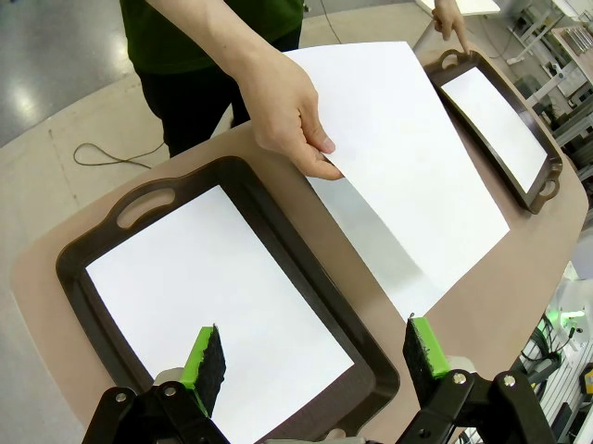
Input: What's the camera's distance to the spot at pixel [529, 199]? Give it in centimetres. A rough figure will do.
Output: ~61 centimetres
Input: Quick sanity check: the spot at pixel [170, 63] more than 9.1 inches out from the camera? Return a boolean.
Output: true
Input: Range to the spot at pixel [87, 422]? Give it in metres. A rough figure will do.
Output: ~0.31 metres
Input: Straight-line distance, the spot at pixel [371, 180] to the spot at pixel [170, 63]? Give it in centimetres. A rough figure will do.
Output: ~41 centimetres
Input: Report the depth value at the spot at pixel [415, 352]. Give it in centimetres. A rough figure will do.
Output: ~13 centimetres
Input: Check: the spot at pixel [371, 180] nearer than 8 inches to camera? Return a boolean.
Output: false
